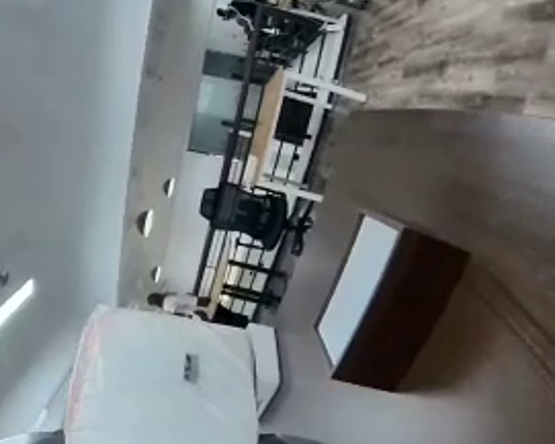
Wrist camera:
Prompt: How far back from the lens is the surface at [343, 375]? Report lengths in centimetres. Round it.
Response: ~37cm.

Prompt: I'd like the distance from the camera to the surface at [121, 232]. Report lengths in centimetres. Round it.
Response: ~367cm.

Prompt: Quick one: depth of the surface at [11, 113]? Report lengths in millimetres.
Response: ~2711mm.

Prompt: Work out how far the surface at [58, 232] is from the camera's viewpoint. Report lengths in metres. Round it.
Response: ~3.52m.

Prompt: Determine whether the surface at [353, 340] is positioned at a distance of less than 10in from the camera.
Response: No.

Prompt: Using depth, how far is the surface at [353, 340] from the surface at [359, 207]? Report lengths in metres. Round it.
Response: ~0.37m.

